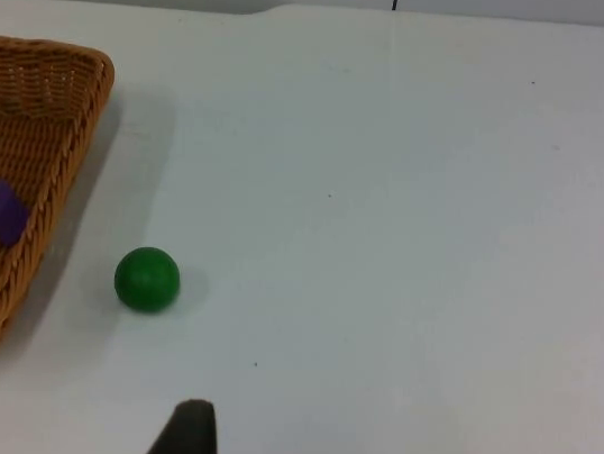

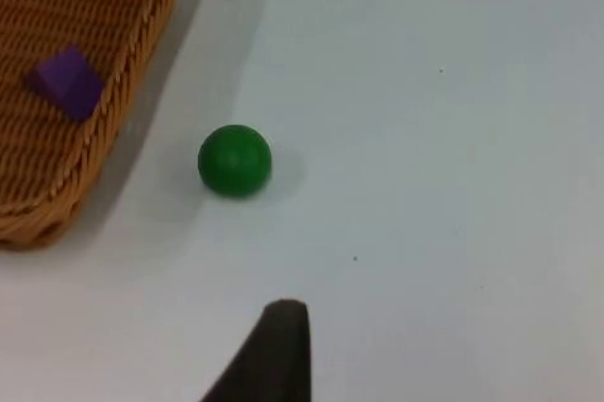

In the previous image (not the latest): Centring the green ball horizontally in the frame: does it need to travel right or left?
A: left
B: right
B

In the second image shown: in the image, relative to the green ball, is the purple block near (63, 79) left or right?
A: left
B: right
A

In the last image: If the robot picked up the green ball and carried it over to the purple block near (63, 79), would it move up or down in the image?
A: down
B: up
B

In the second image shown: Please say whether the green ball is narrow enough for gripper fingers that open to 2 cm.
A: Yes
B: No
B

